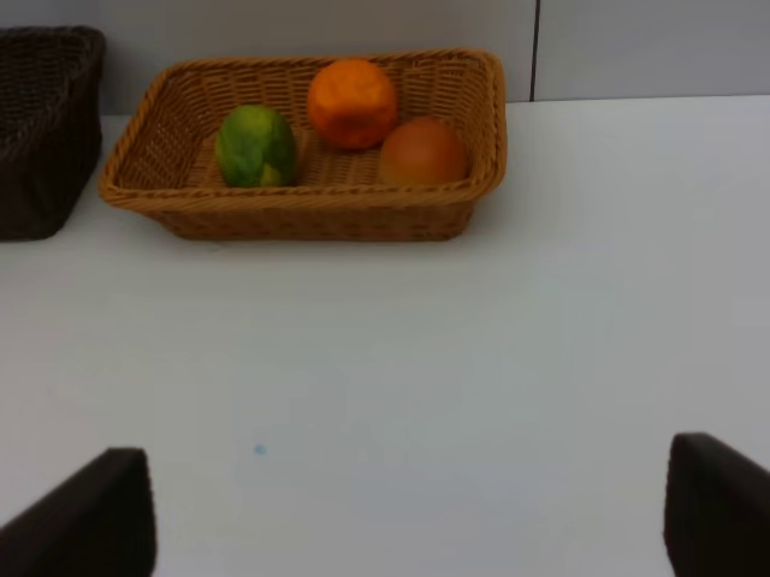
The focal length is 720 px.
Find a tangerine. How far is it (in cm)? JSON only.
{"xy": [351, 103], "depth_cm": 56.8}
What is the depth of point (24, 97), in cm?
62.4
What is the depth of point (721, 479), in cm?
10.0
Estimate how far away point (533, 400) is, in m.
0.44
